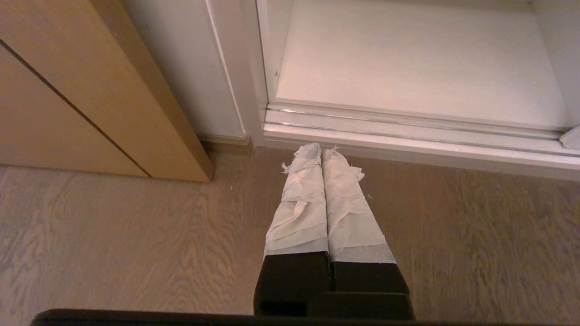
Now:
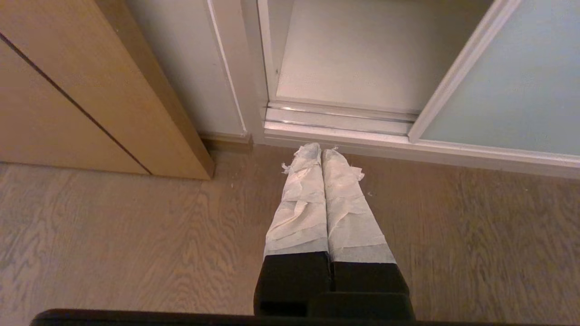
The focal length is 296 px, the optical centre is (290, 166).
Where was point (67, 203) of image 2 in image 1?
[66, 206]
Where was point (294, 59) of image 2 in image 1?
[294, 61]
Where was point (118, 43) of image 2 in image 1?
[116, 47]
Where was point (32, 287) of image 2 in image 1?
[31, 291]
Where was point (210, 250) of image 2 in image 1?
[209, 252]
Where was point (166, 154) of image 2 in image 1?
[165, 156]
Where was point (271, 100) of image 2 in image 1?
[270, 102]
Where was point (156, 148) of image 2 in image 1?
[155, 151]
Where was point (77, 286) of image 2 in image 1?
[75, 289]
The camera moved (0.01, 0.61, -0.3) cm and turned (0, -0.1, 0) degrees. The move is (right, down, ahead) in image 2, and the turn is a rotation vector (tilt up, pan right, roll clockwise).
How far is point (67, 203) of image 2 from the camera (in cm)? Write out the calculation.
In image 1: (66, 206)
Lens distortion: small
Without the rotation = (66, 206) rotated by (0, 0.1, 0) degrees = (67, 206)
Shift in y = 206 - 203 = 3 px, too small to triangulate
Depth ≈ 73.9 cm
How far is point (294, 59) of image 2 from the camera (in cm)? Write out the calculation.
In image 1: (294, 61)
Lens distortion: small
Without the rotation = (294, 61) rotated by (0, 0.1, 0) degrees = (295, 61)
Shift in y = 61 - 59 = 2 px, too small to triangulate
Depth ≈ 83.6 cm
